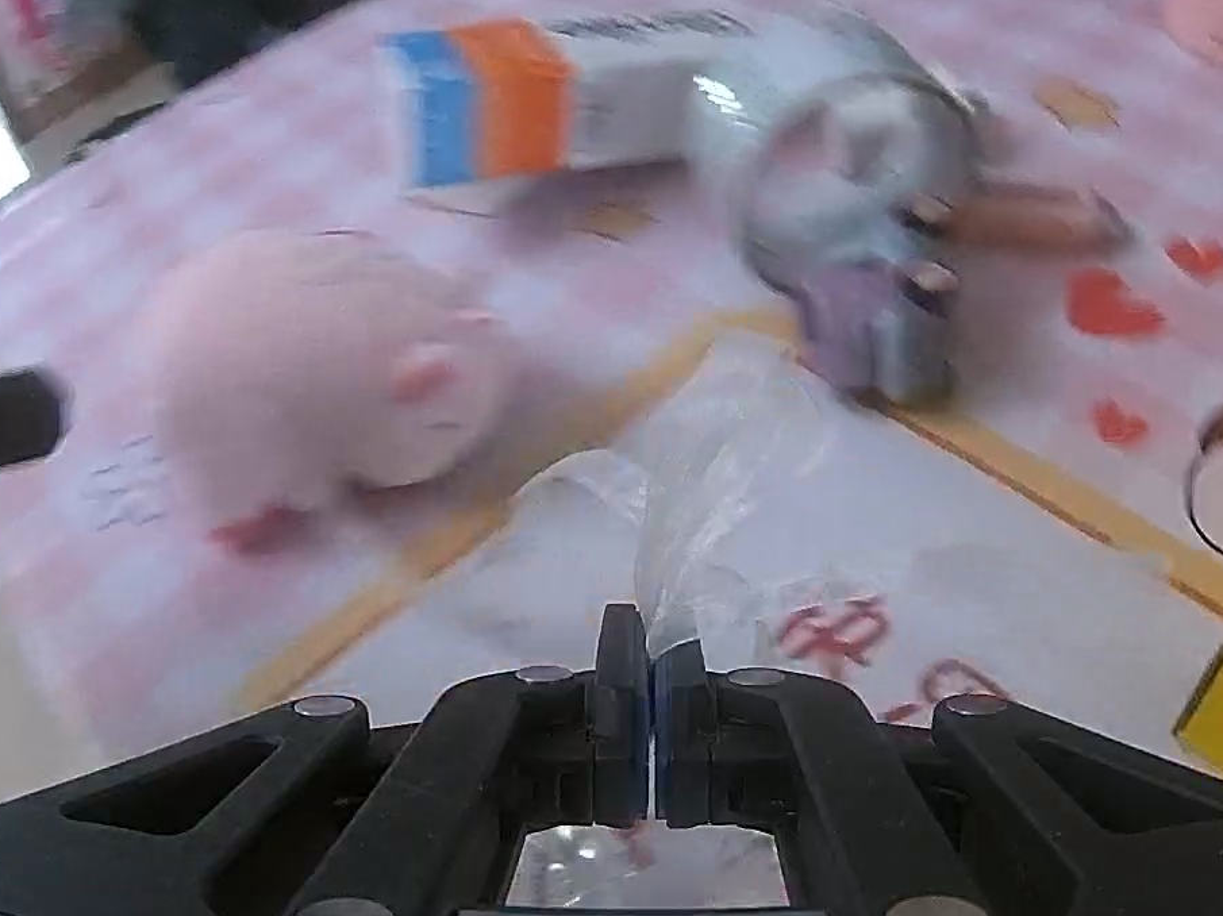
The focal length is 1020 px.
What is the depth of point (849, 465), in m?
0.280
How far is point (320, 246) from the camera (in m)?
0.268
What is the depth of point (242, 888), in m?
0.061
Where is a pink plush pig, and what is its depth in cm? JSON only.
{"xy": [315, 365], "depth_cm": 25.3}
